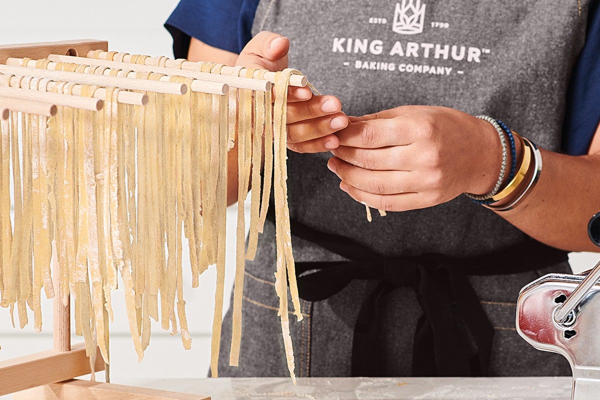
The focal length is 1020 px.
Query: Please tell me how long the blue beaded bracelet at <512, 164> is. Give it in centimetres. Digits only.
Result: 6.4
Query: The gold bracelet at <518, 174> and the wooden dowel rod at <172, 72>: which one is nearer to the camera?
Result: wooden dowel rod
